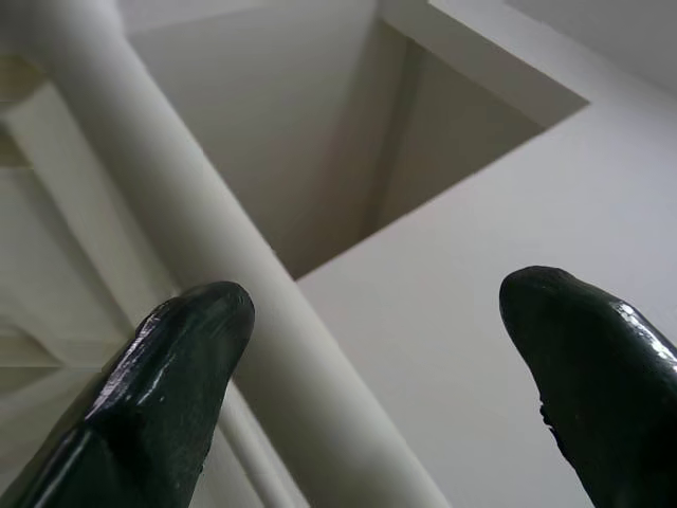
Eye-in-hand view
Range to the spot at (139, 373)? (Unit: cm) 6.2
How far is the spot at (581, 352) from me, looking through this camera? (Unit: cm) 7.1
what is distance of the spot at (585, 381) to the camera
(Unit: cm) 7.1
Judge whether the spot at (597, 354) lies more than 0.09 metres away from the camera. No
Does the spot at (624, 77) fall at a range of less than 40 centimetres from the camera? No
